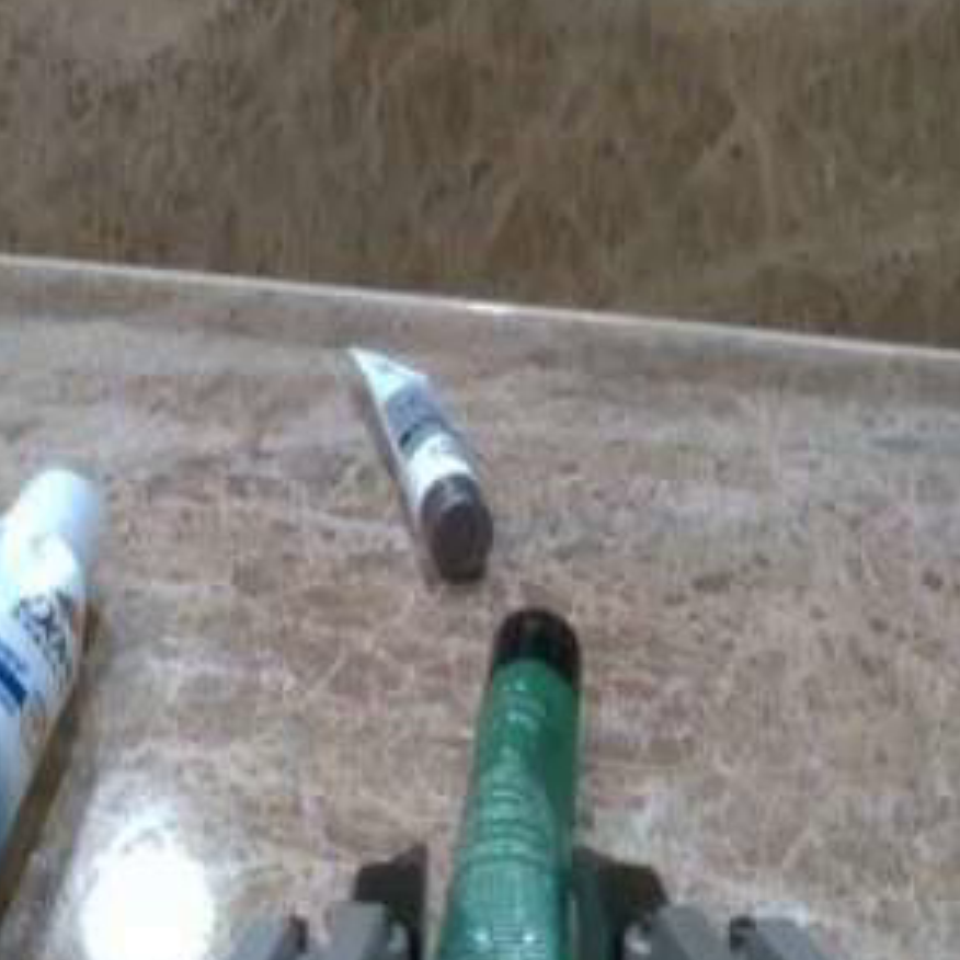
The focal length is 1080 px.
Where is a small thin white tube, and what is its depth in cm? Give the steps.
Location: (422, 455)
Opposite edges: (393, 474), (465, 443)
Apparent span = √((465 − 393)² + (474 − 443)²) = 78 px
True span ≈ 2.5 cm
Distance = focal length × true span ÷ apparent span = 1080 × 2.5 ÷ 78 = 34.6 cm
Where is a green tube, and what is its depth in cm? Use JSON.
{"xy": [507, 816], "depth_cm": 22.3}
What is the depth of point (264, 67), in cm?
44.9
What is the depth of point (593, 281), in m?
0.474
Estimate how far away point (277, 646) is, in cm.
30.5
